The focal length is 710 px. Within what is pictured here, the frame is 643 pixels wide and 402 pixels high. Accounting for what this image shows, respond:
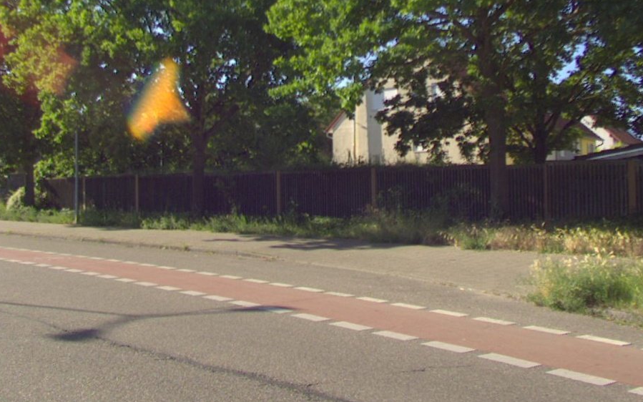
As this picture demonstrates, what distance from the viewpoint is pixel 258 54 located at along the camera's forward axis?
2471cm

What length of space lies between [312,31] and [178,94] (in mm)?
7108

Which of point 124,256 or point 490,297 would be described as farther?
point 124,256

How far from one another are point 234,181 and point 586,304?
56.4 ft

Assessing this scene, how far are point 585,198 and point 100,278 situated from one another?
12.4 metres

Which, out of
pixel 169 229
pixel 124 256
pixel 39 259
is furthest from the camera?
pixel 169 229

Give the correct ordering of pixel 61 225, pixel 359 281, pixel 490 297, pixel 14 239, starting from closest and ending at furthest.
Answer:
1. pixel 490 297
2. pixel 359 281
3. pixel 14 239
4. pixel 61 225

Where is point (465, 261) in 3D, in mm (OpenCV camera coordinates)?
(2908, 1190, 15009)

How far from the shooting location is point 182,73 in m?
22.7

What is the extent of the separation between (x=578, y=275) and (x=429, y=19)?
805 centimetres

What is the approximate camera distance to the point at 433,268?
14333 millimetres

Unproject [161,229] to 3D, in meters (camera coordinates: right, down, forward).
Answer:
(-5.71, 0.98, 24.98)

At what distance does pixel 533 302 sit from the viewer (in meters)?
10.6

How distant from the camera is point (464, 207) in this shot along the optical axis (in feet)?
68.5

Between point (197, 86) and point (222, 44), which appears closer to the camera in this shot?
point (222, 44)

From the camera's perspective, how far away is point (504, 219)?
18342 millimetres

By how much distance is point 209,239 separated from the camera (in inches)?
824

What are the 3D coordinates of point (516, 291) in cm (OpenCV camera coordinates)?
(297, 135, 1143)

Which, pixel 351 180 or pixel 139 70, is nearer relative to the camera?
pixel 139 70

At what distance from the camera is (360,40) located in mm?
15011

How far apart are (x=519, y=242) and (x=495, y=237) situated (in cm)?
56

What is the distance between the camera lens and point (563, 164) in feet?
62.4

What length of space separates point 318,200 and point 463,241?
7.88 m
